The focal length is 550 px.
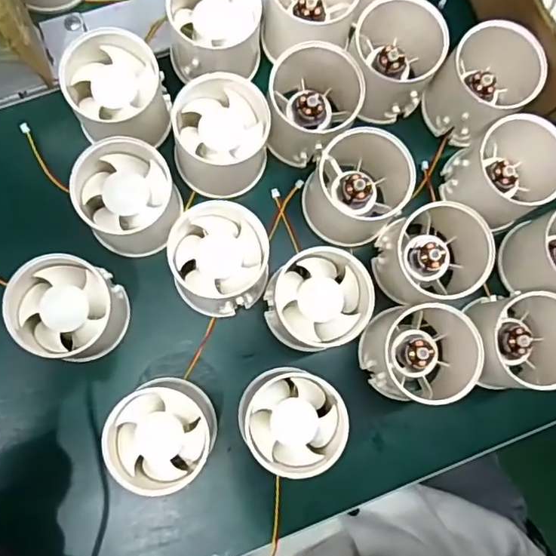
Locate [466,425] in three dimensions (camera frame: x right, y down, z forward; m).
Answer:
(0.112, 0.088, 0.328)

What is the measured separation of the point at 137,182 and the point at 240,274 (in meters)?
0.074

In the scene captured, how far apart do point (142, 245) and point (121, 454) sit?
12.1 centimetres

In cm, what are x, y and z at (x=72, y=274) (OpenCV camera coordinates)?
(-10.7, -0.1, 28.3)

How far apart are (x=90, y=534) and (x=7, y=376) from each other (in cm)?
10.2

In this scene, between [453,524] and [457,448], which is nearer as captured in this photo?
[457,448]

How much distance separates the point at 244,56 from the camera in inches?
12.69

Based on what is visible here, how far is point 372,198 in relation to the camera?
0.323 metres

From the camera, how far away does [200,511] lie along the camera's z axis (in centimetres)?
31.5

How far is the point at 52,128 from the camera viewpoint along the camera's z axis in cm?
34.1

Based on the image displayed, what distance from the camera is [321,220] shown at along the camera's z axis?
339 millimetres

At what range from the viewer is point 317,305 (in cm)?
29.7

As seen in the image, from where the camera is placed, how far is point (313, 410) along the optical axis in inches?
11.34

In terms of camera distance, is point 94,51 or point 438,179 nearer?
point 94,51

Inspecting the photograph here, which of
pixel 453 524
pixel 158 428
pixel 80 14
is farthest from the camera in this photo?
pixel 453 524

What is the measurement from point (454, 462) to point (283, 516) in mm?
106

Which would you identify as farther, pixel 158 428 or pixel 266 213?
pixel 266 213

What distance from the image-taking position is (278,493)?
1.020ft

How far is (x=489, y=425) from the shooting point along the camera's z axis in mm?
328

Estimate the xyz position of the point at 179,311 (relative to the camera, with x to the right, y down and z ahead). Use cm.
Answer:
(-6.0, 2.1, 33.3)

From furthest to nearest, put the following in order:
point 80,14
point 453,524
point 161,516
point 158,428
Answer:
point 453,524 → point 80,14 → point 161,516 → point 158,428

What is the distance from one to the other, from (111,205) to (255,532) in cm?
19.9

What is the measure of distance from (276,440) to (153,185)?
15.1 centimetres
